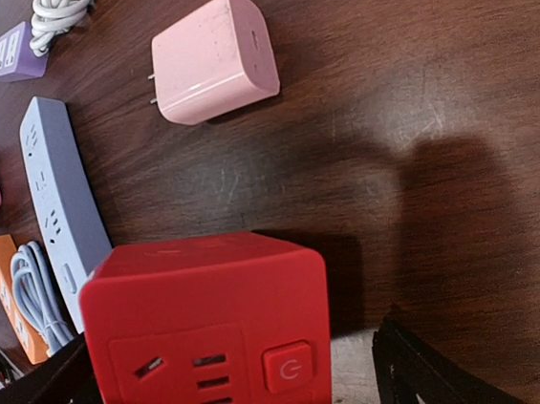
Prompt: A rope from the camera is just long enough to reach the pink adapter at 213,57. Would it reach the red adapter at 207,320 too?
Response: yes

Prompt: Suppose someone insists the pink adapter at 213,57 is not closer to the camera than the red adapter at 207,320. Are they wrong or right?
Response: right

